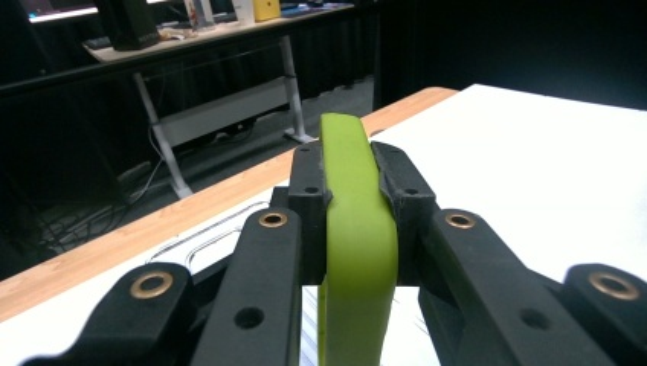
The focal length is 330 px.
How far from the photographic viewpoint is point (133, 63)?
2.945 feet

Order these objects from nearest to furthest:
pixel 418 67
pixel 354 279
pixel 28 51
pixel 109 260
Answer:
1. pixel 354 279
2. pixel 109 260
3. pixel 28 51
4. pixel 418 67

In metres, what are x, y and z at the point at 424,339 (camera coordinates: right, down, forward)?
(0.072, 0.110, 0.233)

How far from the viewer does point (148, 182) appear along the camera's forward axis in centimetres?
180.7

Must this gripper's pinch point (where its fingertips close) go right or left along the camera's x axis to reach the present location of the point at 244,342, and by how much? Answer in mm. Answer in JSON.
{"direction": "left", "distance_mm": 21}

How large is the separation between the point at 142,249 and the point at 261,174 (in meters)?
0.184

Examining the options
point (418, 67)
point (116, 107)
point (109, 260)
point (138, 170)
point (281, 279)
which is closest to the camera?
point (281, 279)

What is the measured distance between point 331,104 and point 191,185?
114.4 centimetres

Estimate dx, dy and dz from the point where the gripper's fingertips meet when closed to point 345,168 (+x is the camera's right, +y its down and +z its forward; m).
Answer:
(-0.003, -0.007, -0.009)

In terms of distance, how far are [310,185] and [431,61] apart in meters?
1.518

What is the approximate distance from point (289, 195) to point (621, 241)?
34.2 centimetres

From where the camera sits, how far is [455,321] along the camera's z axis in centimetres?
7.1

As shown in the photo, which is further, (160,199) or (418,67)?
(160,199)

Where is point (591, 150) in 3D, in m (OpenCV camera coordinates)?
(0.337, -0.042, 0.413)

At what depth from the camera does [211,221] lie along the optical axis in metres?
0.376

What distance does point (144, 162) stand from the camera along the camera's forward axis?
182.0 cm

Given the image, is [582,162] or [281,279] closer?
[281,279]

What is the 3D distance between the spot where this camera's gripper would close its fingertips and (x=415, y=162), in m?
0.344

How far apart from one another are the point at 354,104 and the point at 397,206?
2330 millimetres

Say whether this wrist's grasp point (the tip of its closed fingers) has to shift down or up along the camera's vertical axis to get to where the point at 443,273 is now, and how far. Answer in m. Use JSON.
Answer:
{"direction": "down", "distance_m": 0.018}

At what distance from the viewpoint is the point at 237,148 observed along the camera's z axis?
200.5cm

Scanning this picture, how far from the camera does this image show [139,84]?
53.30 inches

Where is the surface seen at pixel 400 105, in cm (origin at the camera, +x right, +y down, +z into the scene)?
(15.1, -15.2, 65.0)

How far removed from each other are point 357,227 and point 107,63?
3.367 ft

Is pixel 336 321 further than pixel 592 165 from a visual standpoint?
No

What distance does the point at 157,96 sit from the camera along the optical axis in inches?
64.02

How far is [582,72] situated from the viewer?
0.977 m
